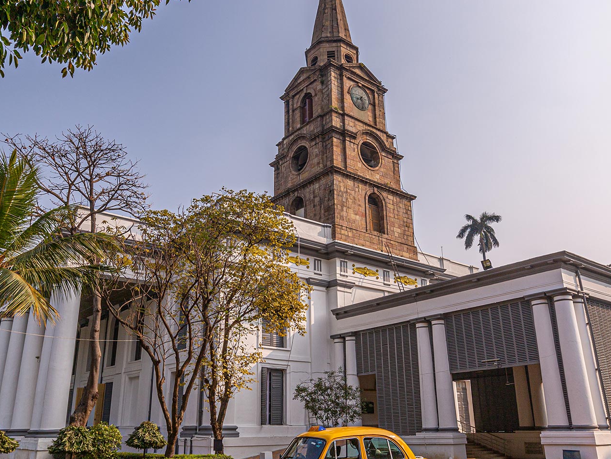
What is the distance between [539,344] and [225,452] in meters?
12.9

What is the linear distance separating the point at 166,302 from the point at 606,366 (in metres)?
17.2

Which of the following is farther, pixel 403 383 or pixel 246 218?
pixel 403 383

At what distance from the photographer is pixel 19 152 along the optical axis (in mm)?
16598

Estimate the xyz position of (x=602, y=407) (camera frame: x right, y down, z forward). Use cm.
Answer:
(994, 598, 1839)

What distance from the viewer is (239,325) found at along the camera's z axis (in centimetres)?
1937

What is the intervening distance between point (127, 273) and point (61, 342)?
3.70 meters

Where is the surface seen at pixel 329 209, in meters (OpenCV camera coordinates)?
(1.34, -1.16, 30.99)

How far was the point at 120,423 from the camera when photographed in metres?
27.2

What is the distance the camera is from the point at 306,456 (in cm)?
863

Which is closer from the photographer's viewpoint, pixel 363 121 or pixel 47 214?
pixel 47 214

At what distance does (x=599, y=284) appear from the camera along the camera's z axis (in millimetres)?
20730

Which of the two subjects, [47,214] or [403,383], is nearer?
[47,214]

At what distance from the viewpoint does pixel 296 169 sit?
35034 millimetres

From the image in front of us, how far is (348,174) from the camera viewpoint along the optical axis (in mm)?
32159

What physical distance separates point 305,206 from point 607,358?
59.2 feet

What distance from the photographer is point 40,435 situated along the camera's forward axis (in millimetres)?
19037

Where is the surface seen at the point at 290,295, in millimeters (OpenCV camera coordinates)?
(-552, 2358, 18973)

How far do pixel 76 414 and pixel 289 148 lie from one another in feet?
74.2

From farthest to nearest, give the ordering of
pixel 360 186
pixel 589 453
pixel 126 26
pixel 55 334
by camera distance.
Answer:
pixel 360 186, pixel 55 334, pixel 589 453, pixel 126 26

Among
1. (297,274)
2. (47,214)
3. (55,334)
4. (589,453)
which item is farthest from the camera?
(297,274)

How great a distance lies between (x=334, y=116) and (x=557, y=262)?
713 inches

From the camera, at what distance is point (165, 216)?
17.6 metres
